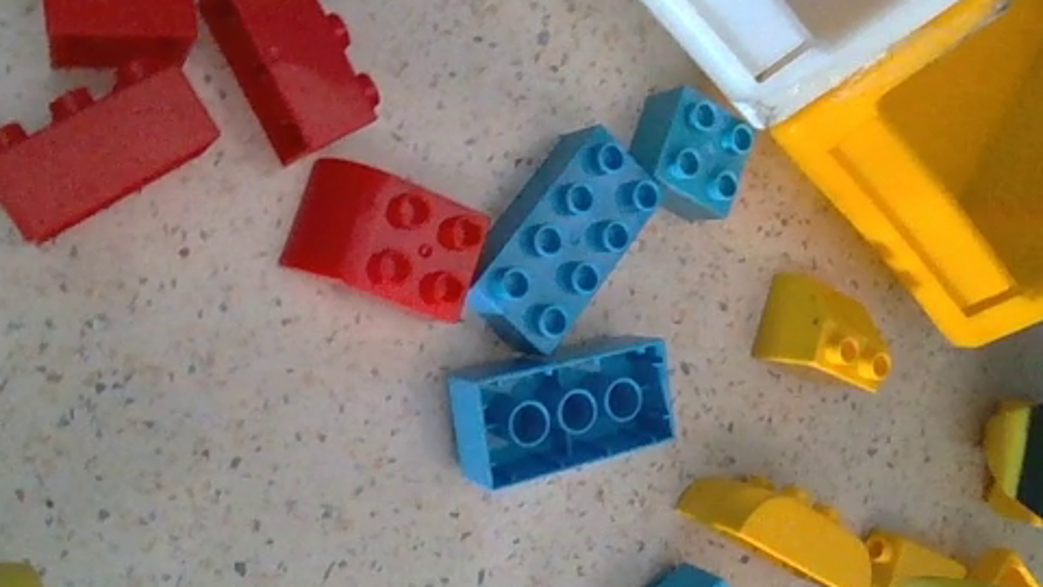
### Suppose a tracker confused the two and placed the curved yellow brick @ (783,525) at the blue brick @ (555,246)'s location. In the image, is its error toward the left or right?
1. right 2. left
2

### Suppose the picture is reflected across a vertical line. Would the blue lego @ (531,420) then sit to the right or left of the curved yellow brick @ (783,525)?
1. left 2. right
2

